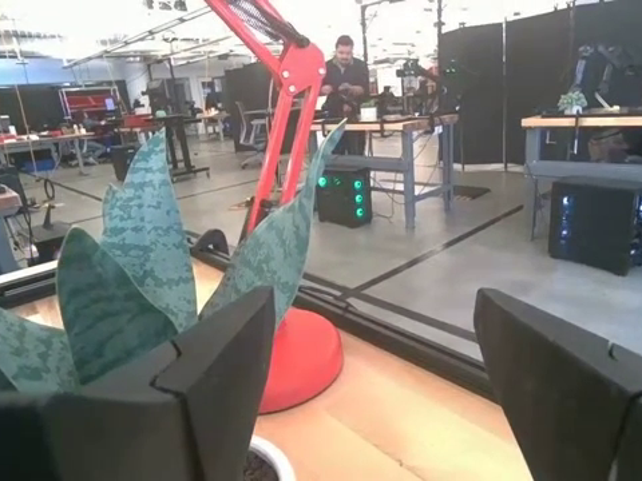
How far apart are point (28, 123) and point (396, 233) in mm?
3736

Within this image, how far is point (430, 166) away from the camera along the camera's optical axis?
439.6cm

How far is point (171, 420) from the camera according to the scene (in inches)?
2.19

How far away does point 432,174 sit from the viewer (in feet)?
14.219

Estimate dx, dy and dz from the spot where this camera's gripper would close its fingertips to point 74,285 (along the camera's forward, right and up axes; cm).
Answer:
(3.1, -9.3, 0.4)

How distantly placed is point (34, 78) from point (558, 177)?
15.714 feet

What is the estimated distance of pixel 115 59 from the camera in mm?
4600

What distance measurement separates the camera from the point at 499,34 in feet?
12.772

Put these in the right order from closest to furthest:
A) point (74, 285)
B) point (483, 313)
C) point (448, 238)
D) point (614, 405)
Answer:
point (614, 405)
point (483, 313)
point (74, 285)
point (448, 238)

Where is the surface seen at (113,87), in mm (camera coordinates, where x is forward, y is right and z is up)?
(4616, -2177, 1607)

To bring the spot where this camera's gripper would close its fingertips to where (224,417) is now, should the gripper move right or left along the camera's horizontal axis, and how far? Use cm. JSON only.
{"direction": "left", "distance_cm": 3.1}

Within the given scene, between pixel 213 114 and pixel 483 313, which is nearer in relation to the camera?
pixel 483 313

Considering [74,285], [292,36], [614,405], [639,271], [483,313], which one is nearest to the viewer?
[614,405]

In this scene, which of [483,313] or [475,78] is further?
[475,78]

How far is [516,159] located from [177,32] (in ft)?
12.054

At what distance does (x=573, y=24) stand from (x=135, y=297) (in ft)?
13.923

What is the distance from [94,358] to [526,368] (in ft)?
0.460

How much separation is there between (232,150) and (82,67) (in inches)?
66.08

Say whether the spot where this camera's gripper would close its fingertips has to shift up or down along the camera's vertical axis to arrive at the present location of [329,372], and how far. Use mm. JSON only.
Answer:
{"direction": "down", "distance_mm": 101}

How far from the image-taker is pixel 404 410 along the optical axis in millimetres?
351

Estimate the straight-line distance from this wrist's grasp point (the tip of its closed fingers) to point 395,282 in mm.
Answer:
2481

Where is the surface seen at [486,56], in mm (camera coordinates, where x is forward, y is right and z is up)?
(4018, 1566, 1741)

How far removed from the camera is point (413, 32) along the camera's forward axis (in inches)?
167.44

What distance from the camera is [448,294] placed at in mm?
2327

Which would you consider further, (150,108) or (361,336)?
(150,108)

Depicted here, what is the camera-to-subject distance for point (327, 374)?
39.0cm

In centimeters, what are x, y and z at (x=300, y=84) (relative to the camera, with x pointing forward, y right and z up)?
(40.1, -1.9, 14.4)
